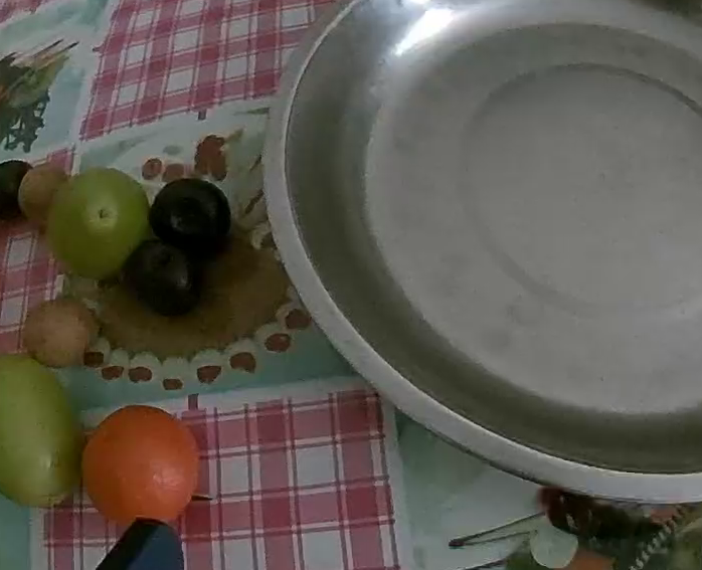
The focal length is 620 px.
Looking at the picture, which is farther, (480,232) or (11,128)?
(11,128)

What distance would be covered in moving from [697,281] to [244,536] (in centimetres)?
16.8

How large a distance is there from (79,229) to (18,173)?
8.1 centimetres

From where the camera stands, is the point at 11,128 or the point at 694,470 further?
the point at 11,128

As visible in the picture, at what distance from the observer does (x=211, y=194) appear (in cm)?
20.0

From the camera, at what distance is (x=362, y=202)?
0.687 ft

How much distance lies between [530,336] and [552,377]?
0.58 inches

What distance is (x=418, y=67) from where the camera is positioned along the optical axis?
0.764 ft

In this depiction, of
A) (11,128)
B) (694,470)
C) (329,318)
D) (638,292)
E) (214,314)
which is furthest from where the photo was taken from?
(11,128)

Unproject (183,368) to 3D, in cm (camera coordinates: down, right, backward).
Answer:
(2.7, -5.6, -20.0)

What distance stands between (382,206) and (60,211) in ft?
0.36

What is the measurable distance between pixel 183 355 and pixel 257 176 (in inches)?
2.83

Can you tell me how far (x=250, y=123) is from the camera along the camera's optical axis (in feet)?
0.78

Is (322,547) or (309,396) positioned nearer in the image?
(322,547)

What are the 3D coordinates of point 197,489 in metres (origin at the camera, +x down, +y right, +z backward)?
(0.062, -0.049, -0.182)

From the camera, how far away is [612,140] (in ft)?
0.70

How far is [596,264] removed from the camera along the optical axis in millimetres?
192

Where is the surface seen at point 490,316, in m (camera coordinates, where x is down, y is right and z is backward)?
(0.010, 0.043, -0.188)

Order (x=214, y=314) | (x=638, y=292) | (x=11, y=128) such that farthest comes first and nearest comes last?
1. (x=11, y=128)
2. (x=214, y=314)
3. (x=638, y=292)

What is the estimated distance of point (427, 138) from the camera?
0.22 m

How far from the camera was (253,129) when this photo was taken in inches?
9.36

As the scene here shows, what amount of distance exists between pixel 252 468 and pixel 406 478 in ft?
0.16

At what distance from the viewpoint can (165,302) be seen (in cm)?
19.3
